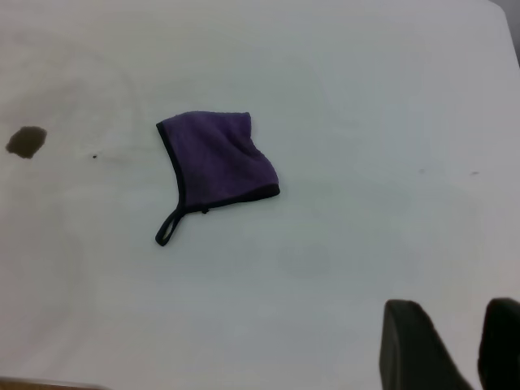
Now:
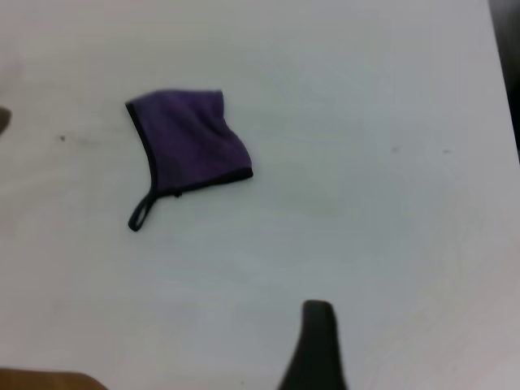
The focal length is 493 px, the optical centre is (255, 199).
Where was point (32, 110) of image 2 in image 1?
[66, 131]
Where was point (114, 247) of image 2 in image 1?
[140, 260]
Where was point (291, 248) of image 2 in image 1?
[318, 264]
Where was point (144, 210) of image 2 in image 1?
[171, 225]
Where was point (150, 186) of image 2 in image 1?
[178, 202]
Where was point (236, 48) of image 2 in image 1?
[264, 75]
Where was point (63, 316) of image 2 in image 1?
[88, 328]
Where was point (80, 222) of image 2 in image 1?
[108, 235]
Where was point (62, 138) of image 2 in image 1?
[95, 156]
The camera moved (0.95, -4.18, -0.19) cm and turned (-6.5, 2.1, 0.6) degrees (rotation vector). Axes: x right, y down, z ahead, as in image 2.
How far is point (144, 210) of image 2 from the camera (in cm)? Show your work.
In image 1: (171, 225)
Lens distortion: small
With the camera's turn undone = (171, 225) rotated by (6.5, -2.1, -0.6) degrees = (152, 170)
Shift in y = 170 - 210 = -40 px
Pixels from centre = 170 - 199 = -29 px
Depth = (focal length * move down - pixels from centre * move ahead) / shift = (493 * (-4.18) - (-29) * (-0.19)) / (-40) = (-2060.74 - 5.51) / (-40) = -2066.25 / (-40) = 51.7 cm
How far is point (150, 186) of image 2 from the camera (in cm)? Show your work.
In image 1: (178, 202)
Lens distortion: small
With the camera's turn undone = (178, 202) rotated by (6.5, -2.1, -0.6) degrees = (159, 147)
Shift in y = 147 - 186 = -39 px
Pixels from centre = 147 - 199 = -52 px
Depth = (focal length * move down - pixels from centre * move ahead) / shift = (493 * (-4.18) - (-52) * (-0.19)) / (-39) = (-2060.74 - 9.88) / (-39) = -2070.62 / (-39) = 53.1 cm
